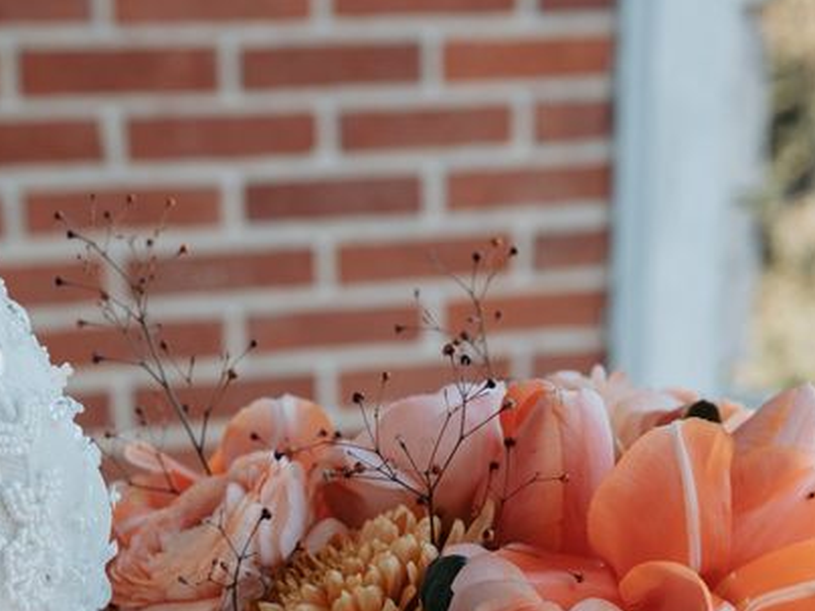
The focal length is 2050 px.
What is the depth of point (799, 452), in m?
0.564
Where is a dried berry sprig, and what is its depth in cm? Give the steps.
Position in the image: (462, 387)
Edge pixels: (399, 488), (504, 241)
Size in the image = sqrt((504 - 399)**2 + (488 - 241)**2) = 268 px
Actual size ~ 7.9 cm
Depth = focal length * actual size / size in the image = 2050 * 7.9 / 268 = 60.4 cm
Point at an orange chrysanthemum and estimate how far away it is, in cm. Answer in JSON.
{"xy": [338, 609], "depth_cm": 56.7}
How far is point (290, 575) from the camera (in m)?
0.593
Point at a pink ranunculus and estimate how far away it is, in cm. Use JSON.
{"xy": [213, 547], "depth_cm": 60.0}
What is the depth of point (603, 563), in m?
0.573
